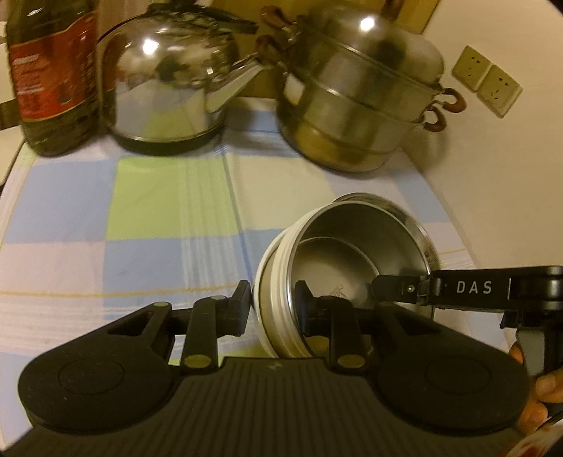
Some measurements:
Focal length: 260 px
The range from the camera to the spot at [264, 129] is 48.4 cm.
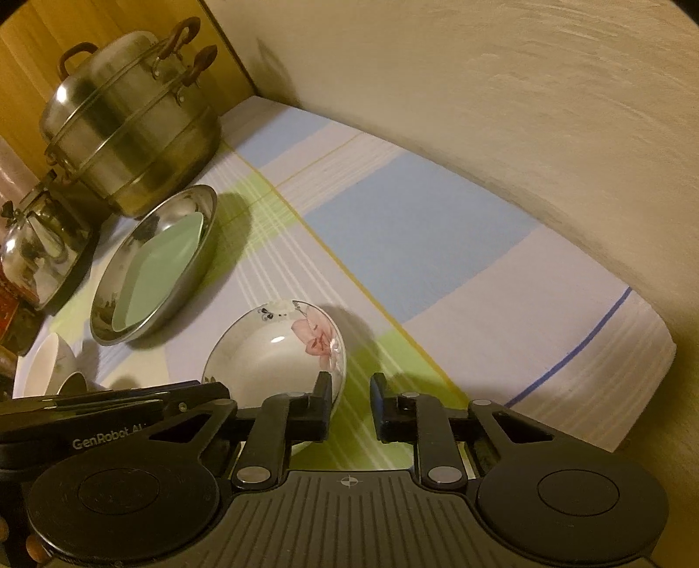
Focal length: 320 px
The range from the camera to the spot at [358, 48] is 23.2 cm.
